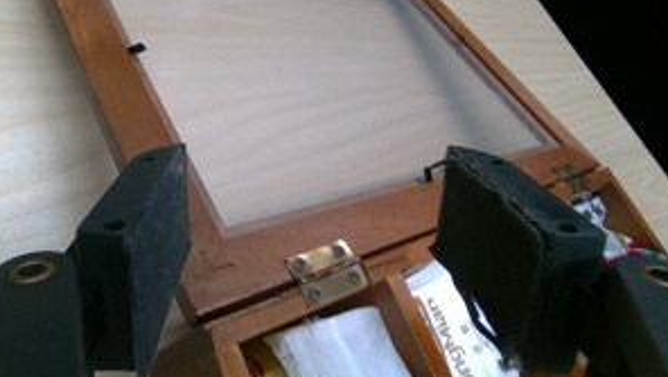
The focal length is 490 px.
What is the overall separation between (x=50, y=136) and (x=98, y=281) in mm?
121

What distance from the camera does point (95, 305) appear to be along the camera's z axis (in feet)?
0.217

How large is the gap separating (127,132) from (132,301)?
0.086 metres

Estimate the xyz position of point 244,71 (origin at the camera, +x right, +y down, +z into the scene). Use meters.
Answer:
(-0.044, -0.058, 0.235)

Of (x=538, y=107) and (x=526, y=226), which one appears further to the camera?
(x=538, y=107)

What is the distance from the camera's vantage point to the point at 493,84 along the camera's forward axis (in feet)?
1.009

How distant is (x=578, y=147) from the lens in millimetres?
295

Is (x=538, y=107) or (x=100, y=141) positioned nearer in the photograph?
(x=100, y=141)

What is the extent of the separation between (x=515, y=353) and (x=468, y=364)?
0.361 ft

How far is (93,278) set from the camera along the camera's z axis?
0.067 metres

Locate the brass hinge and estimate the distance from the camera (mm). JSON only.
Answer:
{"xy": [323, 274], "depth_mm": 145}

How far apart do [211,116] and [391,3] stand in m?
0.194

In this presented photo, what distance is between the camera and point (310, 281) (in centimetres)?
14.1

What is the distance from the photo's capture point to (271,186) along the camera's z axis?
213 millimetres

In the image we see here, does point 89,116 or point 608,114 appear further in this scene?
point 608,114

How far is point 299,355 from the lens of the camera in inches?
5.23

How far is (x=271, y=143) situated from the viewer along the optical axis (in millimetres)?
224

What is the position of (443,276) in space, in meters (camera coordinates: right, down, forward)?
(0.041, 0.034, 0.197)
